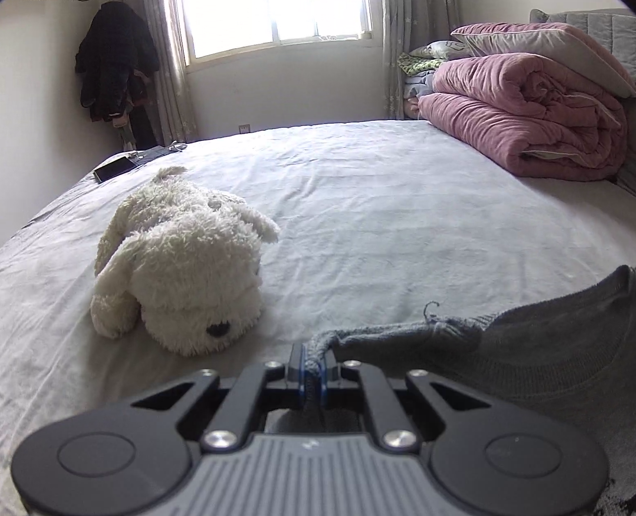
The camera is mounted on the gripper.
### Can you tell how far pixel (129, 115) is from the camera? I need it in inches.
That's 72.5 inches.

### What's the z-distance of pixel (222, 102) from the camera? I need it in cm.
Pixel (222, 102) sits about 205.0 centimeters away.

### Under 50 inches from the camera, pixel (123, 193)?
yes

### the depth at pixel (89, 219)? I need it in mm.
Roughly 625 millimeters.

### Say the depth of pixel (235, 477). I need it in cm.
The camera is 4.5 centimeters from pixel (235, 477).

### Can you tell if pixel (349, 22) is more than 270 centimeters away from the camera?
no

